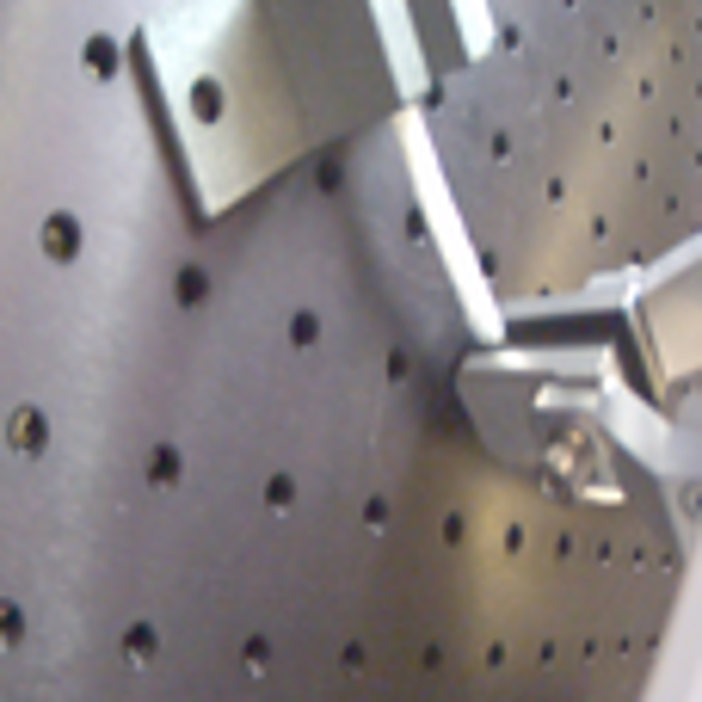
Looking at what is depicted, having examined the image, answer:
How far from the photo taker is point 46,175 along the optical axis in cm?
9.8

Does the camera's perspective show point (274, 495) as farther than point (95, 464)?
Yes

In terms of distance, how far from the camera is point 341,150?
134mm

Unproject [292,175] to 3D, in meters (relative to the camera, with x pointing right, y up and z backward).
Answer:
(-0.012, 0.026, -0.127)

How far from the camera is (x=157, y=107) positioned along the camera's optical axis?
0.109 meters

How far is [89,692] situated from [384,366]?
7.9cm

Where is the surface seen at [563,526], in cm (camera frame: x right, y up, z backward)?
(6.4, -3.9, -18.4)

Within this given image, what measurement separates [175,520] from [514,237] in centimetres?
10.3

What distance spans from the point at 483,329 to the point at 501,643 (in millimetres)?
72

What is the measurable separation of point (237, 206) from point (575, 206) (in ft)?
0.363

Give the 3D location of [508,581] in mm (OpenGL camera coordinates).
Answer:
(43, -47, -169)

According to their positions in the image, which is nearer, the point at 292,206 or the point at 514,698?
the point at 292,206

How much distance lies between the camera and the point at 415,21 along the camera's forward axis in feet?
0.397

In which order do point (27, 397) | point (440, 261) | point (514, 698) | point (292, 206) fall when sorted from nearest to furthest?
point (27, 397) < point (292, 206) < point (440, 261) < point (514, 698)

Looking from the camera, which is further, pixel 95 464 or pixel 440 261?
pixel 440 261

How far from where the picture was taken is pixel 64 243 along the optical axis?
10.7 centimetres

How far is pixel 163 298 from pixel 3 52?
0.141ft

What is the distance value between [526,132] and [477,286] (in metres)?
0.052

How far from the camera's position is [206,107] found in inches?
4.74

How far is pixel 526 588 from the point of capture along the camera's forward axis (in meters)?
0.174

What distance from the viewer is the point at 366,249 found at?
0.138m

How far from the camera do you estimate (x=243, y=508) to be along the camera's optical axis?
0.121m

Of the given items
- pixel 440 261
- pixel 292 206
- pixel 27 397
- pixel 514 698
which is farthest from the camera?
pixel 514 698
